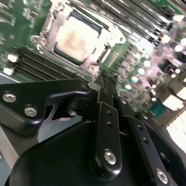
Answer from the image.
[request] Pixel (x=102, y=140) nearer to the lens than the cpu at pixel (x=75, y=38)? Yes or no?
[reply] yes
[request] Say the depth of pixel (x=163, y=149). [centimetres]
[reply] approximately 9.5cm
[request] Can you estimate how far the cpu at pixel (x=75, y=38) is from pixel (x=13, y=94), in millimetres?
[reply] approximately 129mm
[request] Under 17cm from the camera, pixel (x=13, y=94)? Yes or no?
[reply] yes
